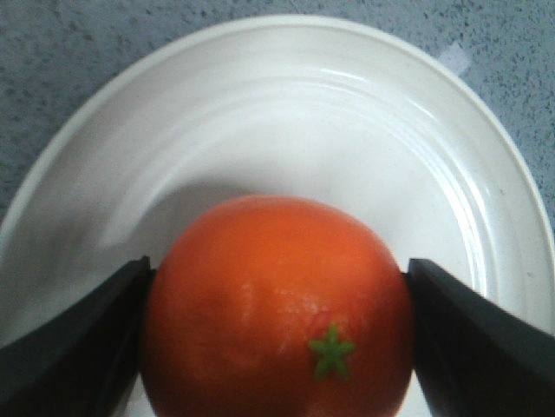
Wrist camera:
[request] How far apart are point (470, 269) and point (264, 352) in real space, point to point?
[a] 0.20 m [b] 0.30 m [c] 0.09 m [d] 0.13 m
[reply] d
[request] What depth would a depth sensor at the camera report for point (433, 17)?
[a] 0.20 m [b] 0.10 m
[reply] a
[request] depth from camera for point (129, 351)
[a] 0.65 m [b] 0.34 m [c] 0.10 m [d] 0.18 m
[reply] c
